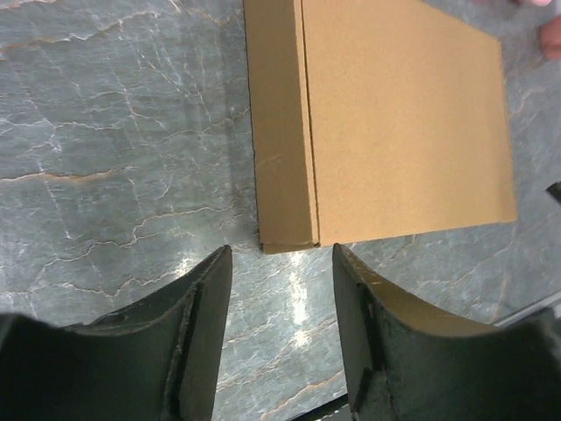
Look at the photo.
What side-to-side motion aligns the claw with the box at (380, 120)? Answer: Right: 0.066 m
How far must you still advance to be level with the box? Answer: 0.113 m
